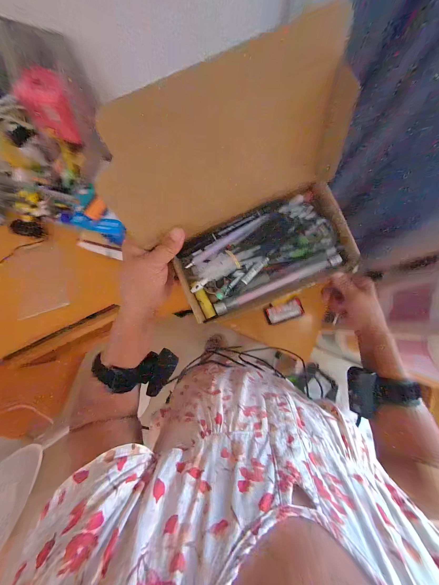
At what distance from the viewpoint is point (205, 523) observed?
5.96 inches

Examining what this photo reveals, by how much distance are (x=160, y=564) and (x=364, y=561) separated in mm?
139

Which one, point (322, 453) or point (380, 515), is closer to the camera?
point (380, 515)

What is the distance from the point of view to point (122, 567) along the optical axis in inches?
5.02

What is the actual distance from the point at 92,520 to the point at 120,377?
0.136 m

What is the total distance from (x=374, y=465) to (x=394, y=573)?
93mm

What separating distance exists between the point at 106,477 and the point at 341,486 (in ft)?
0.681

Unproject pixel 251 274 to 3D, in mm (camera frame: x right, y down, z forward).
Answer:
(37, -21, 233)

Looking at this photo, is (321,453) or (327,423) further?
(327,423)

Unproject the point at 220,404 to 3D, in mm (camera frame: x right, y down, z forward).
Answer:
(1, 142, 255)

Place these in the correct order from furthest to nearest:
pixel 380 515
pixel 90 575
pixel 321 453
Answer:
pixel 321 453 > pixel 380 515 > pixel 90 575

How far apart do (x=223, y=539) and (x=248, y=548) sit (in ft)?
0.058

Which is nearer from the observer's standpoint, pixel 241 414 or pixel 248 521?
pixel 248 521

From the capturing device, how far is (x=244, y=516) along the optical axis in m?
0.153

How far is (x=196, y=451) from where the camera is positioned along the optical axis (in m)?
0.205

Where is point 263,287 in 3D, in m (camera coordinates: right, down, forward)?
(0.054, -0.006, 0.247)

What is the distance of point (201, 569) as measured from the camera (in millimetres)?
130

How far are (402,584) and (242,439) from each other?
0.133 metres

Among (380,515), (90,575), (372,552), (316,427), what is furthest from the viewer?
(316,427)

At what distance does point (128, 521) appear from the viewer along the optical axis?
14.9cm

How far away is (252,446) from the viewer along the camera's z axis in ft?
0.685

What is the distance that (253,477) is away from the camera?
7.08 inches

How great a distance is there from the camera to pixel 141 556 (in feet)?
0.435
